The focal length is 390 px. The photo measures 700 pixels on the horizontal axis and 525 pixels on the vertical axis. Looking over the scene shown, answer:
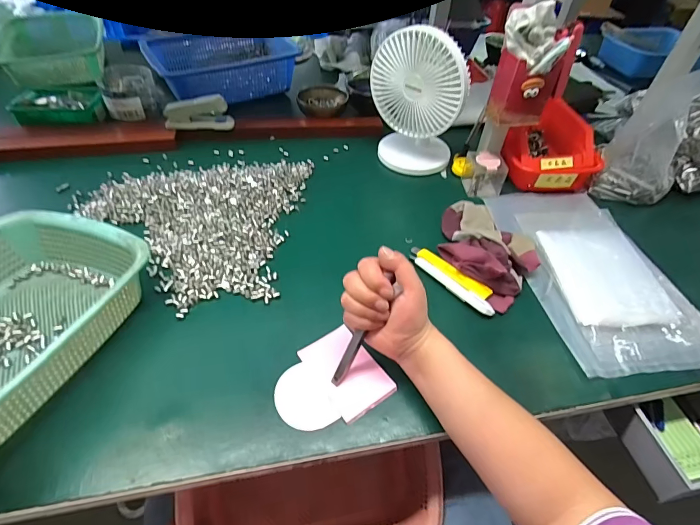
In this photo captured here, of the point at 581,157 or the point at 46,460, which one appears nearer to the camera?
the point at 46,460

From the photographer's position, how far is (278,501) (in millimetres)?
498

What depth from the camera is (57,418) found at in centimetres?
38.2

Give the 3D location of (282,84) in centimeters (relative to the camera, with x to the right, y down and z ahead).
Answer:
(-16.1, -42.3, 93.0)

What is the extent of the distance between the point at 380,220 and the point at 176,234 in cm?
31.7

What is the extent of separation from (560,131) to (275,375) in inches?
27.27

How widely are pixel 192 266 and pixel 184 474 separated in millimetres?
262

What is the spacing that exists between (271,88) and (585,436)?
1.06 meters

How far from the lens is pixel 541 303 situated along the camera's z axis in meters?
0.52

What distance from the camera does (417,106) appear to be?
657mm

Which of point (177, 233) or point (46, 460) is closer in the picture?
point (46, 460)

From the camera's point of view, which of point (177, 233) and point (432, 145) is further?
point (432, 145)

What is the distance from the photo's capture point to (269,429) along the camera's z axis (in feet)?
1.28

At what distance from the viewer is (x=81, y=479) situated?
0.35 m

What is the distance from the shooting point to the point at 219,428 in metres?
0.39

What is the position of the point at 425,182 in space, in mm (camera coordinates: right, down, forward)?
(141, -148, 729)

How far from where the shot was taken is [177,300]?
49.7 cm

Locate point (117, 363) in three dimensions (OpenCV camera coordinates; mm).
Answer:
(-255, 110, 429)

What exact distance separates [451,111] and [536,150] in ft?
0.83

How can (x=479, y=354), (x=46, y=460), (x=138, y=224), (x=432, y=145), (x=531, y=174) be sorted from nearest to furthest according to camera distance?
(x=46, y=460) < (x=479, y=354) < (x=138, y=224) < (x=531, y=174) < (x=432, y=145)

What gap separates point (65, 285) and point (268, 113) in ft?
1.93

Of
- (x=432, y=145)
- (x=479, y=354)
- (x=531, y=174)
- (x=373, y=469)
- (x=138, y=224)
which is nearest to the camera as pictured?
(x=479, y=354)

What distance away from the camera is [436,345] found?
382 mm
